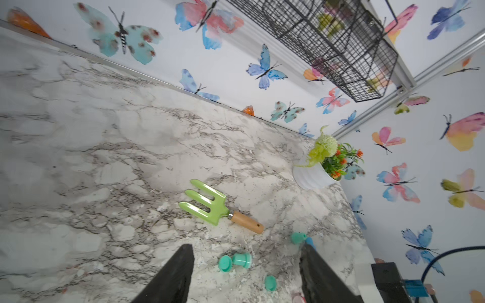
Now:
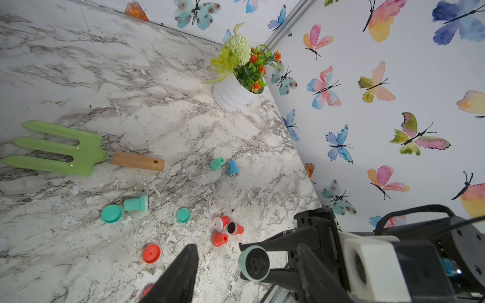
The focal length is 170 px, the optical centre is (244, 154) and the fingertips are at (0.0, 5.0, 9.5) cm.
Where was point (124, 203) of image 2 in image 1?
[234, 256]
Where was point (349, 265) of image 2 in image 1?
out of view
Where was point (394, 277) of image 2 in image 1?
out of view
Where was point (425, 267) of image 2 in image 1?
out of view
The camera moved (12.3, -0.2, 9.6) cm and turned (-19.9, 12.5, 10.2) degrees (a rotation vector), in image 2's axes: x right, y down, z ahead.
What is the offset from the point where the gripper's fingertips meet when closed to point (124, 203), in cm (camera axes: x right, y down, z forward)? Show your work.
Match in image 1: (234, 256)
Lens distortion: small
With the camera's turn undone = (234, 256) rotated by (19.9, -12.5, -10.2) degrees = (211, 192)
Shift in x = 211 - 124 = 87 px
Pixels from centre = 211 - 244 = -33 px
Depth = (focal length · move right - pixels from centre · move ahead) / shift = (170 · 12.3 - (-33) · 9.6) / 87 = (2091 - (-316.8)) / 87 = 2407.8 / 87 = 27.7 cm
Right of the camera ≈ -19.6 cm
Down from the camera ≈ 7.4 cm
From the fingertips = (right, down, depth) - fingertips = (-19.6, 7.4, 27.7) - (0.0, 5.0, 9.5) = (-19.6, 2.4, 18.2) cm
Would closing now pinch that exact spot? no
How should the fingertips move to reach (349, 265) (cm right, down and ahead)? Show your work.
Match in image 1: out of view, so can't triangulate
Depth ≈ 13.2 cm
Right of the camera ≈ 8.1 cm
Down from the camera ≈ 8.1 cm
From the fingertips = (right, down, depth) - fingertips = (8.1, 8.1, 13.2) - (0.0, 5.0, 9.5) = (8.1, 3.1, 3.7) cm
Would closing now pinch that exact spot? no
